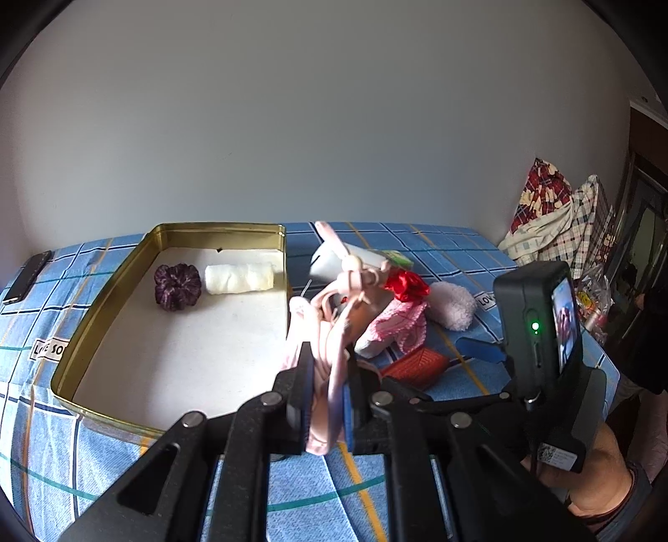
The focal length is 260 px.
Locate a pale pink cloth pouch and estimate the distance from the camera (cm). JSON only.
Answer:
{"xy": [324, 355], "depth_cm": 10.9}

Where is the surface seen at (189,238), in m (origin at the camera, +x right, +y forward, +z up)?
(-0.184, 0.303, 0.059)

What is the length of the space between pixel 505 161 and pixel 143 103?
770 millimetres

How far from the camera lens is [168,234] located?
28.9cm

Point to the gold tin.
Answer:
(100, 300)

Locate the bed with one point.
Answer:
(94, 461)

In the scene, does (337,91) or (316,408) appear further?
(337,91)

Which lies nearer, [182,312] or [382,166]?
[182,312]

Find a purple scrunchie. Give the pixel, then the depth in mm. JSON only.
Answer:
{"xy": [178, 287], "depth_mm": 207}

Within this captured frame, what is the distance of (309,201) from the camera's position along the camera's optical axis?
1.391 feet

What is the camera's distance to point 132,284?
21.3 cm

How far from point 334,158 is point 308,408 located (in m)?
0.400

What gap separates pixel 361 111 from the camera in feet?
1.158

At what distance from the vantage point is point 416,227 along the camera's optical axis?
49.1cm

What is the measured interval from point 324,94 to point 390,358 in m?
0.382

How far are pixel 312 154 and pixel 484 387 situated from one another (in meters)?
0.397

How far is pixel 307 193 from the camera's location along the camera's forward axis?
0.414 m

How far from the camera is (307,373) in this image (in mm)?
95

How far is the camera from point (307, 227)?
16.75 inches

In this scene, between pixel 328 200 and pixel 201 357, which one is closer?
pixel 201 357

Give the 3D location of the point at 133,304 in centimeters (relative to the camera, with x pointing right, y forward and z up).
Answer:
(-19.6, 20.4, -2.2)

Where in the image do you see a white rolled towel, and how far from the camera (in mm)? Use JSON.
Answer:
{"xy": [239, 278], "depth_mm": 235}
